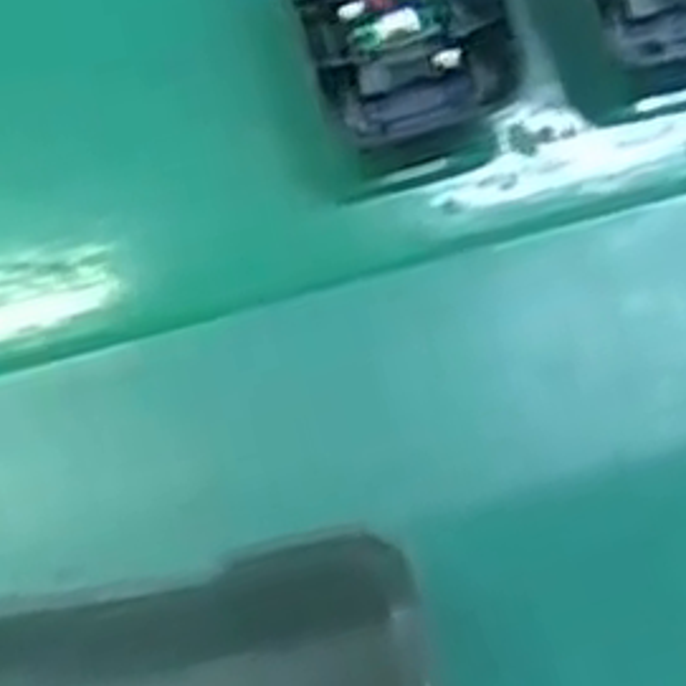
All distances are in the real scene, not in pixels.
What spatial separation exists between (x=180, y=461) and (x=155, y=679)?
0.136 feet

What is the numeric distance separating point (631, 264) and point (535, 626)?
0.241 ft

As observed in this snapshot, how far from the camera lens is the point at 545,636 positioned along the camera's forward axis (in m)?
0.320

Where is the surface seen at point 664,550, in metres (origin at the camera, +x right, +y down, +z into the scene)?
(0.061, 0.040, 0.323)

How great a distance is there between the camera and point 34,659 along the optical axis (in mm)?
316

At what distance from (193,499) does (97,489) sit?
1.9cm

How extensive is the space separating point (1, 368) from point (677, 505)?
0.451ft

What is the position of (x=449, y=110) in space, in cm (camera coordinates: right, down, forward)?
(2.2, -4.8, 34.2)

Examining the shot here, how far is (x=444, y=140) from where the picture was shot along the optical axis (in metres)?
0.343

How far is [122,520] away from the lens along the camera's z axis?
1.063ft

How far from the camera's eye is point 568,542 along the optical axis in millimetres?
323

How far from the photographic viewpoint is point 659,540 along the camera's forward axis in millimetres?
323

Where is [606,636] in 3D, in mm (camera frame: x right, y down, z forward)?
(50, 55, 320)

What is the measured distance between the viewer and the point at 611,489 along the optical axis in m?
0.325

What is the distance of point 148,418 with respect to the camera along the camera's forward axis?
0.329 metres

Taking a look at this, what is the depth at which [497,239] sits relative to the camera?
34.4 centimetres
